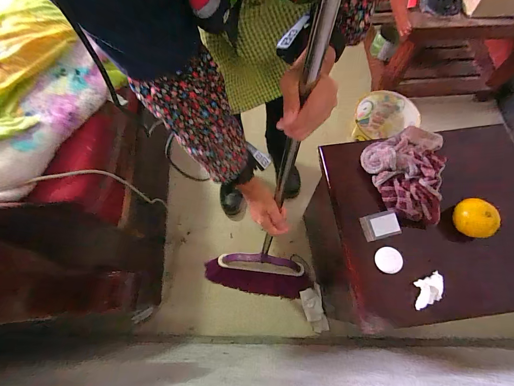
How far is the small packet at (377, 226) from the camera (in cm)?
54.7
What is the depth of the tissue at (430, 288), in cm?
48.9
